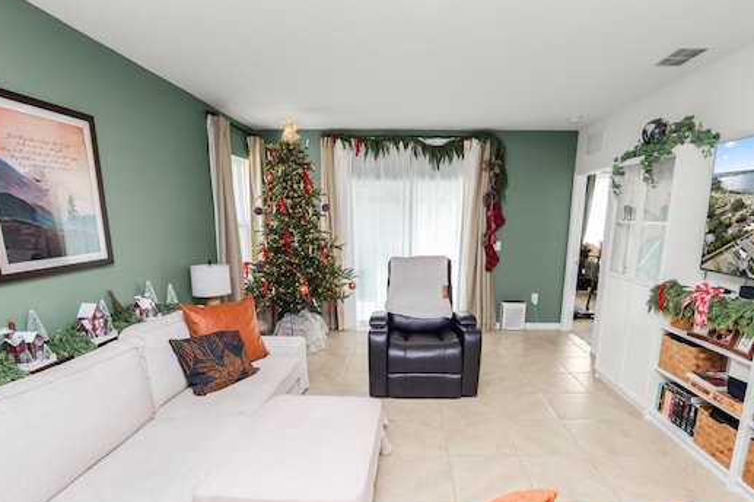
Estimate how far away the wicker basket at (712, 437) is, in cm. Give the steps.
Endpoints: (699, 407), (728, 468)
True size ≈ 38.8 cm
Size in pixels = √((728 - 699)² + (468 - 407)²) = 68 px
Focal length ≈ 390 px
Depth = focal length × true size / size in pixels = 390 × 38.8 / 68 = 222.5 cm
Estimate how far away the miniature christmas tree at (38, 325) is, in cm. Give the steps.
Endpoints: (30, 309), (46, 340)
True size ≈ 17.1 cm
Size in pixels = √((46 - 30)² + (340 - 309)²) = 35 px
Depth = focal length × true size / size in pixels = 390 × 17.1 / 35 = 190.5 cm
